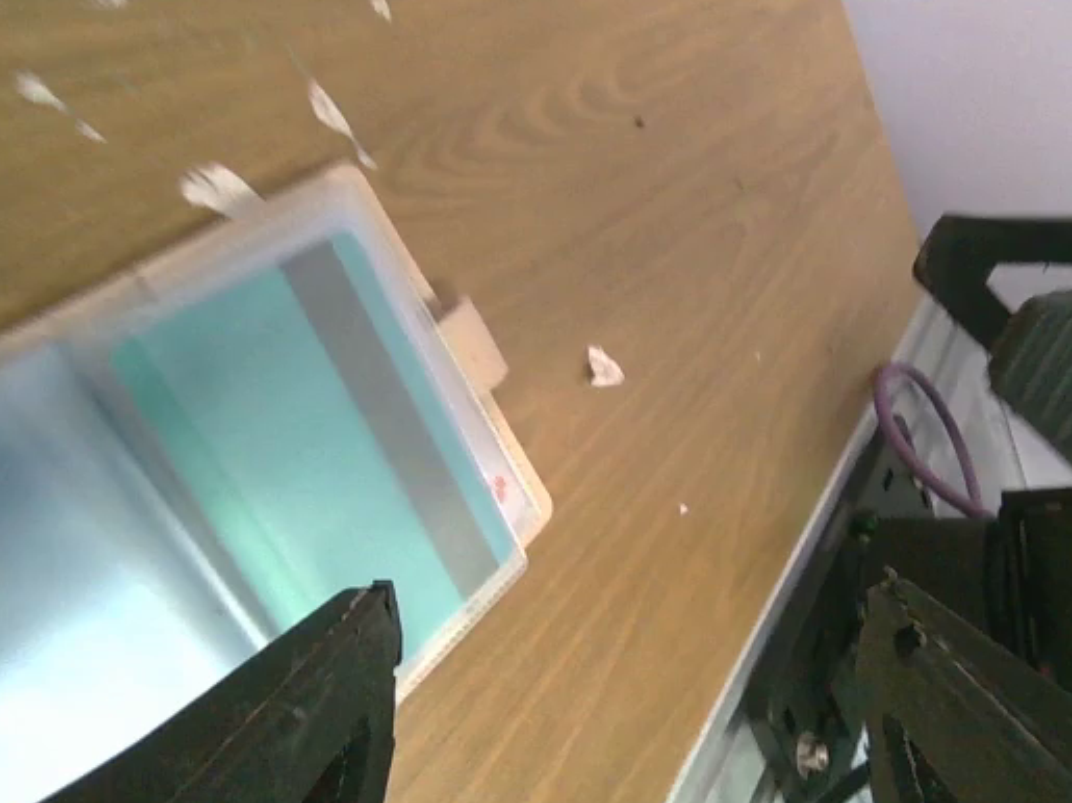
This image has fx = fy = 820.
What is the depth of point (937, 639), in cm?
7.7
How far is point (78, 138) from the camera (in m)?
0.146
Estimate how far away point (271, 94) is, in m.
0.178
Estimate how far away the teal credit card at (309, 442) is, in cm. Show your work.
Actual size ≈ 8.7 cm
Opposite edges: (225, 288), (423, 649)
Apparent size = √((423 - 225)² + (649 - 288)²) = 412 px
Distance from the camera = focal length · actual size / apparent size = 820 · 8.7 / 412 = 17.3 cm
